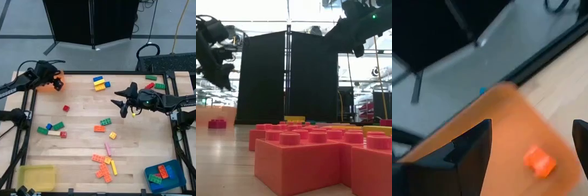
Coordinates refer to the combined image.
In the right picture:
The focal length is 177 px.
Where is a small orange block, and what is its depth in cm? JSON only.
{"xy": [539, 161], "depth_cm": 19.2}
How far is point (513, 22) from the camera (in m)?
1.455
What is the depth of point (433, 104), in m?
1.299
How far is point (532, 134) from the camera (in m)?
0.236
